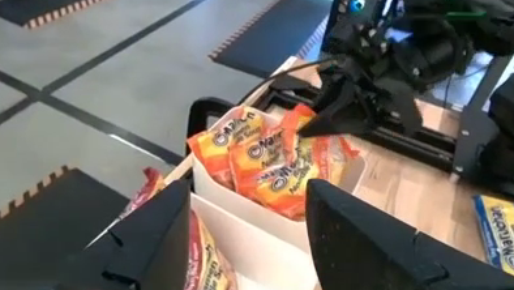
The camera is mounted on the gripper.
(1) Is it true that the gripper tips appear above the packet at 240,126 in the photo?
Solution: no
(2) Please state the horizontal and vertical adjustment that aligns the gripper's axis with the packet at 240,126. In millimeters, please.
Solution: right 28, down 129
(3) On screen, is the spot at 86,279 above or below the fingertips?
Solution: below
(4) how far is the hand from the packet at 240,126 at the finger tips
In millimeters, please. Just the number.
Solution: 430
